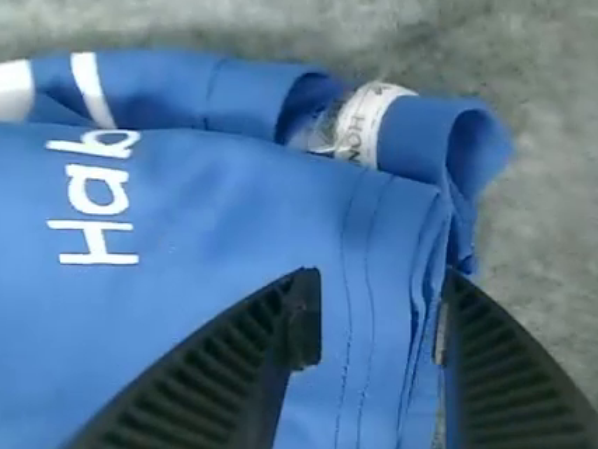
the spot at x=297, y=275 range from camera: 0.13 m.
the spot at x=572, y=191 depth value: 0.17 m.
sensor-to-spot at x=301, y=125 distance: 0.15 m.
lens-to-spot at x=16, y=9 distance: 0.17 m.
